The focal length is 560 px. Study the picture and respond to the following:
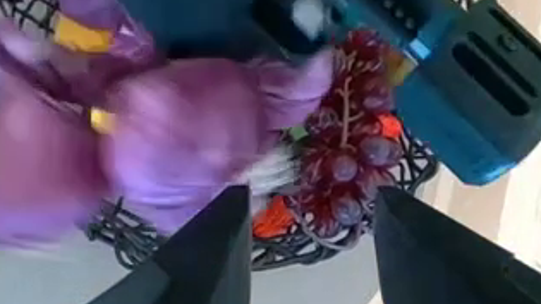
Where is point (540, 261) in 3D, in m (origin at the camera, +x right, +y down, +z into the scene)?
(0.220, 0.089, 0.468)

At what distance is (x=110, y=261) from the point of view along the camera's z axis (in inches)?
15.06

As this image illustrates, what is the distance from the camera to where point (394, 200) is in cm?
9.3

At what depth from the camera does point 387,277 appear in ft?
0.305

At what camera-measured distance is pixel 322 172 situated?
1.023 ft

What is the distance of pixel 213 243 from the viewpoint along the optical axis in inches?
3.11

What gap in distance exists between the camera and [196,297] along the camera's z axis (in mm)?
65

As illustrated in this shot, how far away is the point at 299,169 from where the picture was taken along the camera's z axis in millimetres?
318

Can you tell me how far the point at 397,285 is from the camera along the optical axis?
0.293 ft

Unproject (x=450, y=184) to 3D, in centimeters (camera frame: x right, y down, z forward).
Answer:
(14.4, 2.5, 45.6)

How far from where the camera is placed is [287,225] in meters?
0.331
